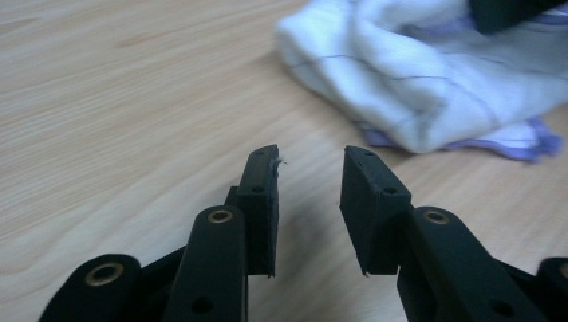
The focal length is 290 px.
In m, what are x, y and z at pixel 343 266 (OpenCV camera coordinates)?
(0.023, 0.040, 0.111)

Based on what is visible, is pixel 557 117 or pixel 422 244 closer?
pixel 422 244

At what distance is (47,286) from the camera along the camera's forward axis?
4.14 inches

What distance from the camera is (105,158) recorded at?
133 mm

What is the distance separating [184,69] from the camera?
0.16 metres

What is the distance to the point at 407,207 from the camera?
0.233 feet

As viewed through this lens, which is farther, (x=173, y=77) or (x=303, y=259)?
(x=173, y=77)

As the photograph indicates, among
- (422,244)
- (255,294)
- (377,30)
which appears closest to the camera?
(422,244)

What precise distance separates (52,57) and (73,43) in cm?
1.4

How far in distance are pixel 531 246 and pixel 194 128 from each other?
0.506 feet

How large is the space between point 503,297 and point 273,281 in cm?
7.6

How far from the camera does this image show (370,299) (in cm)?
10.5

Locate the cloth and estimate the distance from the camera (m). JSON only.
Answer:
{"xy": [415, 86], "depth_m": 0.116}

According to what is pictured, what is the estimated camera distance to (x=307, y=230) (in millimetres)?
118

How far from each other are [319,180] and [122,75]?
0.12 m

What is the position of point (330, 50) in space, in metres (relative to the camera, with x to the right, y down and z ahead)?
(0.023, -0.053, 0.139)

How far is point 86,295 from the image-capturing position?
0.05 metres

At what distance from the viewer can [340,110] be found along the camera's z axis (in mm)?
149
